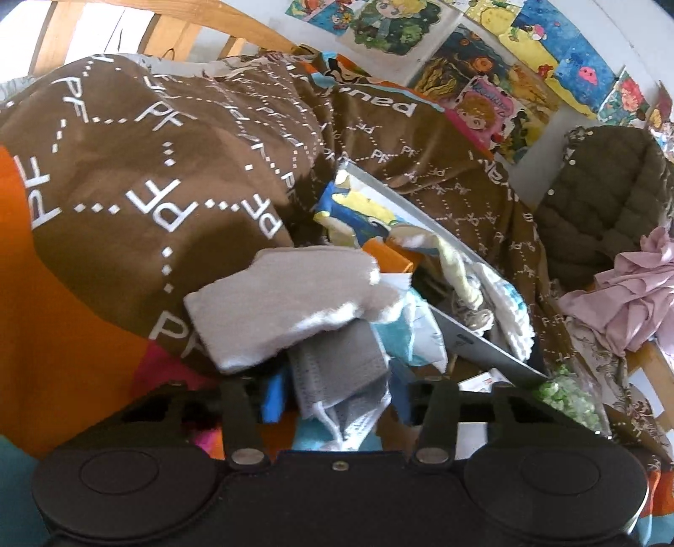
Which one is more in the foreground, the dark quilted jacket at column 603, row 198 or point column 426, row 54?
the dark quilted jacket at column 603, row 198
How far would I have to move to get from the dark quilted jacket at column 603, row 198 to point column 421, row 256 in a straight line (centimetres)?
about 85.2 centimetres
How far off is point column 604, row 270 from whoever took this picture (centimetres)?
about 64.6 centimetres
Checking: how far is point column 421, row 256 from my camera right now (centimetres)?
about 29.6 centimetres
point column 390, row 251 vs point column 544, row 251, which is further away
point column 544, row 251
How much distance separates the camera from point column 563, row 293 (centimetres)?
about 68.5 centimetres
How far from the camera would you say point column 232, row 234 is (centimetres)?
about 17.4 centimetres
